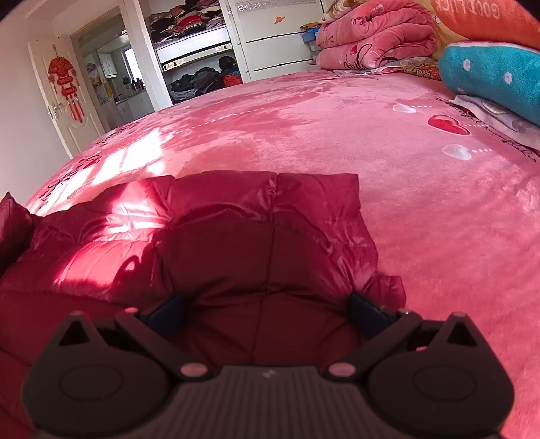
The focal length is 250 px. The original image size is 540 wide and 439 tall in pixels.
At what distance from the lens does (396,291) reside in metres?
0.125

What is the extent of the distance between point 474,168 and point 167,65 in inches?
92.43

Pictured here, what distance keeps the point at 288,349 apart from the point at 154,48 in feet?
7.941

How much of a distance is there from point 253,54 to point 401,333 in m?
2.361

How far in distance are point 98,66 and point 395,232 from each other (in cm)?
501.0

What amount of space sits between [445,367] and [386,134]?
34.8cm

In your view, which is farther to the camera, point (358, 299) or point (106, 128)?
point (106, 128)

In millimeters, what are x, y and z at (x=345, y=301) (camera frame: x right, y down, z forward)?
(39, 33, 123)

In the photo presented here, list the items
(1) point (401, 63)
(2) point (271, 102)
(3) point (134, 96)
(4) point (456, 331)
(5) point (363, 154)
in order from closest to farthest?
1. (4) point (456, 331)
2. (5) point (363, 154)
3. (2) point (271, 102)
4. (1) point (401, 63)
5. (3) point (134, 96)

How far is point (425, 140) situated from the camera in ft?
0.944

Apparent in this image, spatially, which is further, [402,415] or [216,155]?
[216,155]

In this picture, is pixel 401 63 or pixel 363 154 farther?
pixel 401 63

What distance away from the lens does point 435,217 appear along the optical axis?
0.602ft

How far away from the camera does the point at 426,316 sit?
0.414 feet

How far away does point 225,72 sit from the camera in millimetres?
1930

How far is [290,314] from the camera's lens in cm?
12.2

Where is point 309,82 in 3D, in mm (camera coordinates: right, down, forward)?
(132, -509, 717)

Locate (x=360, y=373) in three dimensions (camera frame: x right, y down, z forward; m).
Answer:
(0.023, 0.035, 0.054)

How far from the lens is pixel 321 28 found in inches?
39.82

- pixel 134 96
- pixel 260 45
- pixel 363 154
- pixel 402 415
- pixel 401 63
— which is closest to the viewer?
pixel 402 415

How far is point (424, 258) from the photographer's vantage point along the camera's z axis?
6.20 inches

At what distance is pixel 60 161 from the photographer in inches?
65.05

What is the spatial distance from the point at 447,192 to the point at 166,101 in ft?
7.698
